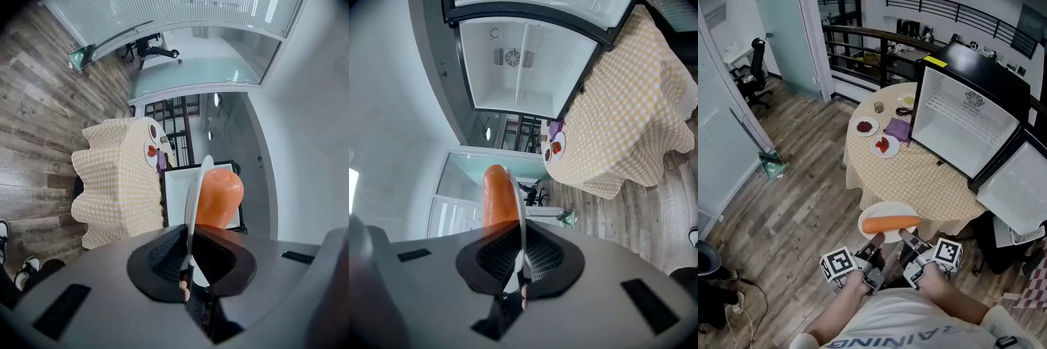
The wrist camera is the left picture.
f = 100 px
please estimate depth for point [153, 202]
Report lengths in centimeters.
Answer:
50 cm.
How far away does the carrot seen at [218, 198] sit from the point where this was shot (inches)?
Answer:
4 in.
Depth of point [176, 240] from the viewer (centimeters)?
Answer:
9 cm.
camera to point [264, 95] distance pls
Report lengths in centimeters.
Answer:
117 cm.
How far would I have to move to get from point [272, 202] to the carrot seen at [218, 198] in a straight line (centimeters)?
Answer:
168 cm.
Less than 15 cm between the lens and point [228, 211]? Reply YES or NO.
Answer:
YES.
